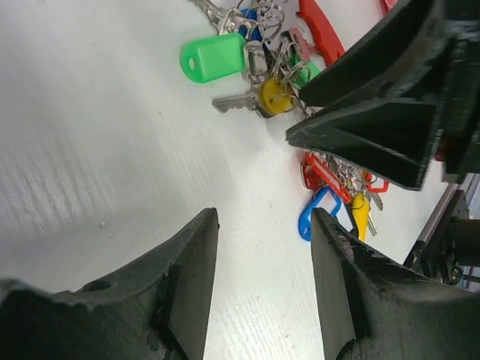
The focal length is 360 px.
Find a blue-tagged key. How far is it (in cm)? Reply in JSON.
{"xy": [249, 13], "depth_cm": 21.8}
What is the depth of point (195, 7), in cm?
18.7
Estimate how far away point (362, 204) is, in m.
0.298
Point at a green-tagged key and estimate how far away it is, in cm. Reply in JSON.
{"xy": [211, 58], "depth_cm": 18.7}
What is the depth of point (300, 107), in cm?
24.4
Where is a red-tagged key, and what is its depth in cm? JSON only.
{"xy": [315, 163], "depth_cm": 24.9}
